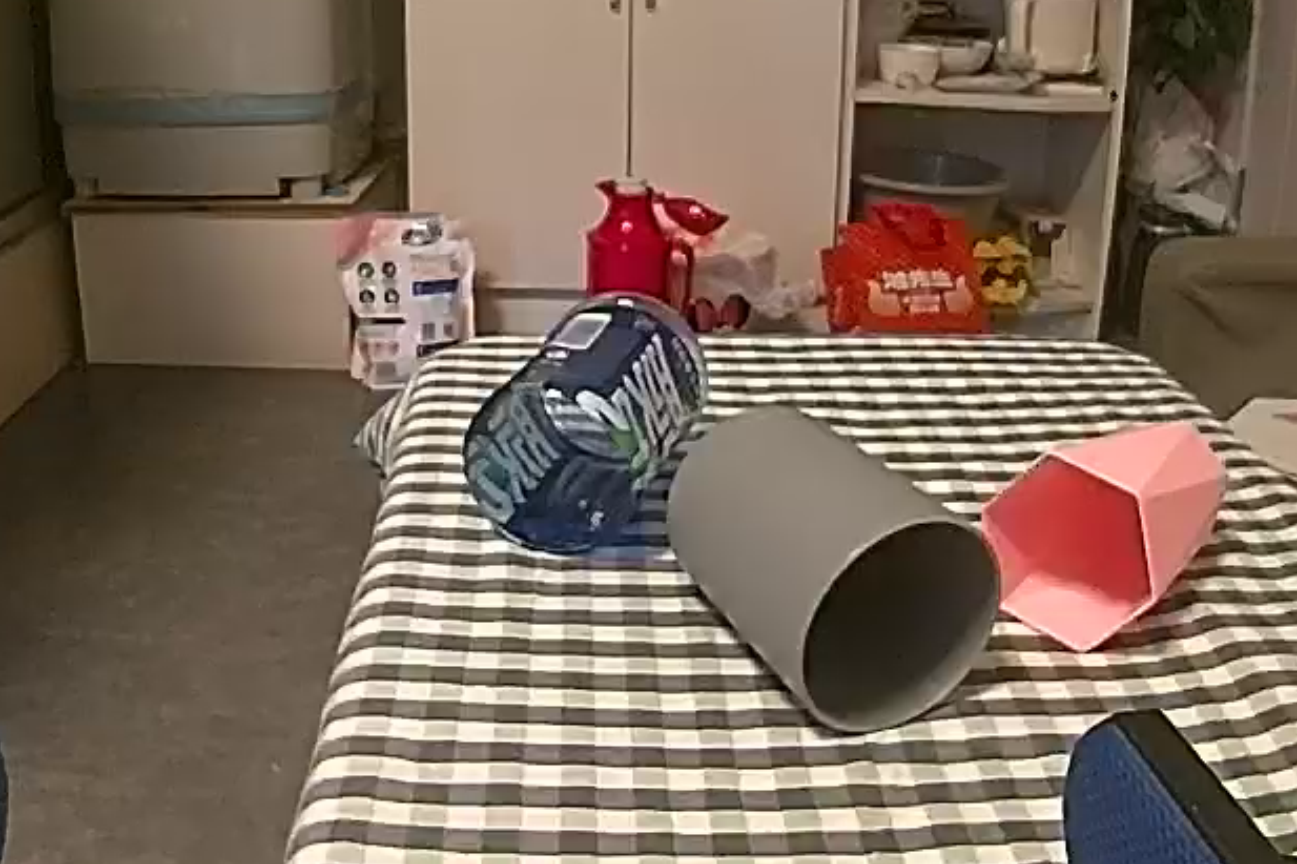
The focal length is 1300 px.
[request] From this photo, how wide is the grey cup in millimeters? Number only.
[reply] 66
[request] distance from camera to the blue bottle pack at pixel (572,450) in millimeters? Number only.
[reply] 457
[request] The grey cup length in millimeters? Number only.
[reply] 116
[request] Depth of the grey cup from the viewer in millimeters? Number only.
[reply] 347
[request] Judging from the image, how far is the grey cup at pixel (829,564) from the blue bottle pack at pixel (572,450) in millimeters? Number only.
[reply] 131
